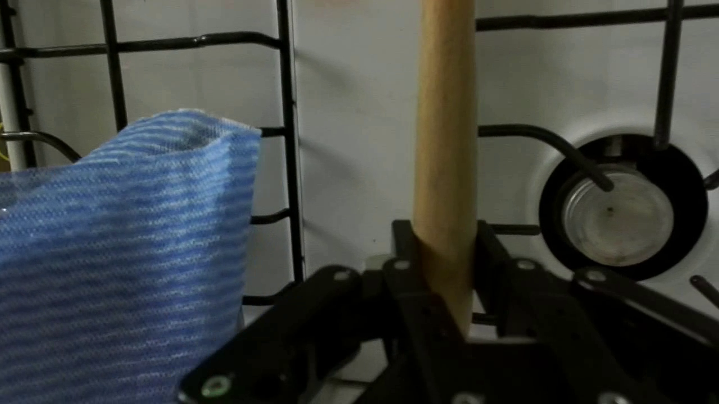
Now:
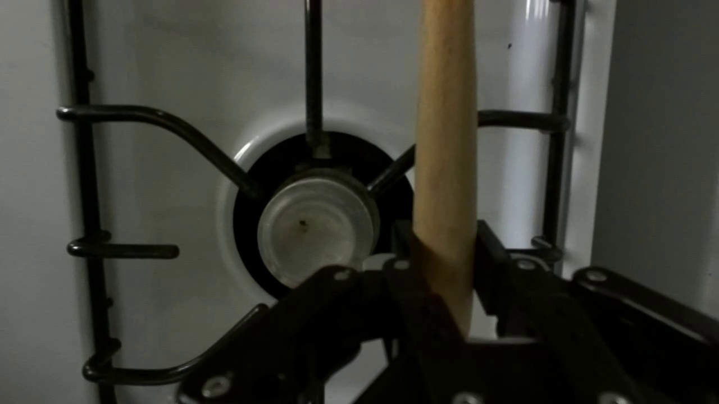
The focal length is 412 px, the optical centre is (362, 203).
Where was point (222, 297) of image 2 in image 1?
hidden
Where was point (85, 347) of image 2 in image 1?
hidden
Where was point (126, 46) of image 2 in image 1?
hidden
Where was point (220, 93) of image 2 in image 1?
[535, 107]
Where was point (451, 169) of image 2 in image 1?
moved
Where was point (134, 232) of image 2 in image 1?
hidden
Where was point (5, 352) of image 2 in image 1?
hidden
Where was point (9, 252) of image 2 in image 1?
[384, 229]
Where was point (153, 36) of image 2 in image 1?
[485, 65]
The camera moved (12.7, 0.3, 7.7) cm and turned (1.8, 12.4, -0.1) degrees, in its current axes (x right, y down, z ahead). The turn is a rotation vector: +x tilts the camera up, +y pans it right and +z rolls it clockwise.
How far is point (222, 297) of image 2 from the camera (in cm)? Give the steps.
Match in image 1: hidden, so can't triangulate
Estimated depth ≈ 23.2 cm
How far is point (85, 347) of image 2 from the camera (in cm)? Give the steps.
Match in image 1: hidden, so can't triangulate
Estimated depth ≈ 21.3 cm
